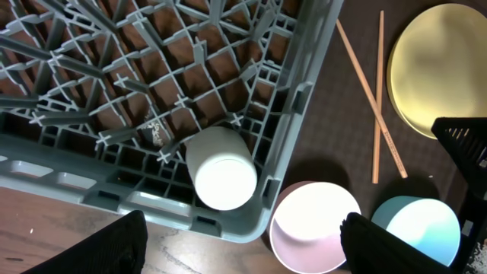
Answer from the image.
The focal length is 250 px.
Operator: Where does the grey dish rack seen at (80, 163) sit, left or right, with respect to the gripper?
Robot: left
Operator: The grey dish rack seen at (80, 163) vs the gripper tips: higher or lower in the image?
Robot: higher
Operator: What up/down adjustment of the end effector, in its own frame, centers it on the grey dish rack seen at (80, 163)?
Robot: 6.8 centimeters down
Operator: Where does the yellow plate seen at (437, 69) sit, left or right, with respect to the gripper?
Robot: right
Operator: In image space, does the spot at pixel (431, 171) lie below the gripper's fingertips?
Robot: no
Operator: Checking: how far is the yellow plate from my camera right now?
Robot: 35.5 centimeters
